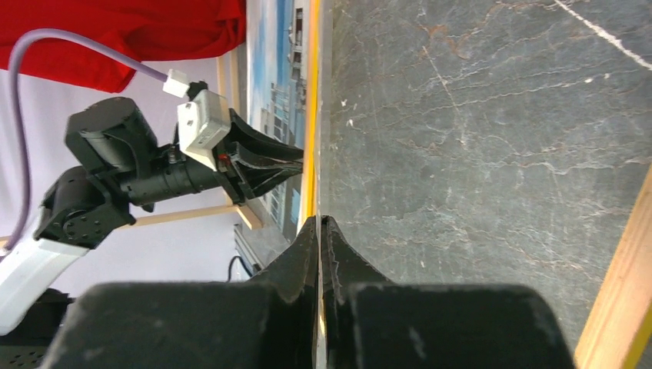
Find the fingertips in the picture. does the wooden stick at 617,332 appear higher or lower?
Lower

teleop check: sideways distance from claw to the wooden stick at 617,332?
Right: 0.139 metres

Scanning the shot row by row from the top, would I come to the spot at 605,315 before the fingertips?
No

